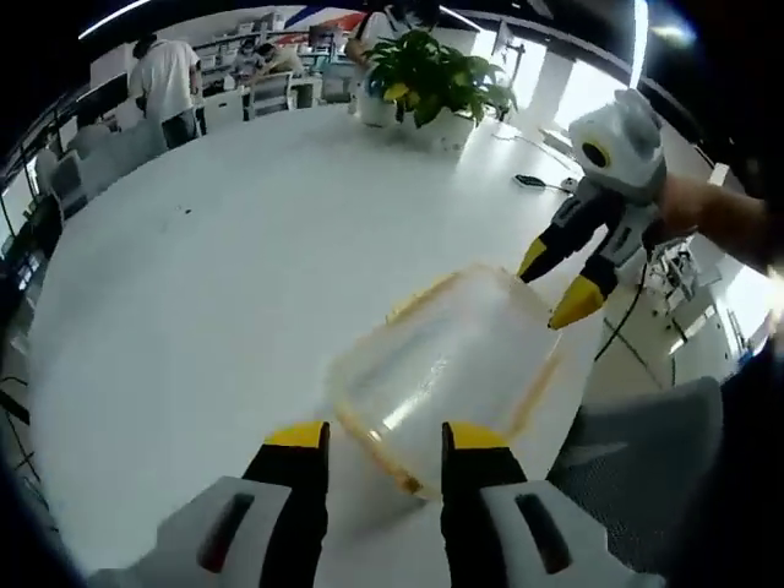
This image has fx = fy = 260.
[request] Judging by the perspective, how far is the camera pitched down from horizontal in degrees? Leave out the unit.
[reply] 50
